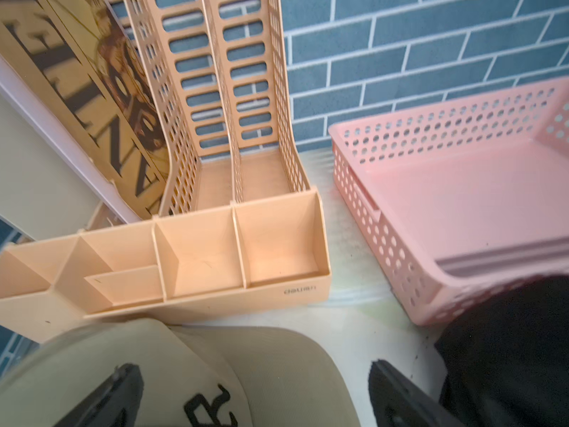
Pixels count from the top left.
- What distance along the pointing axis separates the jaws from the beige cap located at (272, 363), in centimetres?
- ~7.5 cm
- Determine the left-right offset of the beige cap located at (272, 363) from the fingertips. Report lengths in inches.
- right by 0.6 in
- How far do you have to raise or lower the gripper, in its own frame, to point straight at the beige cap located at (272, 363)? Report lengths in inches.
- down by 4.1 in
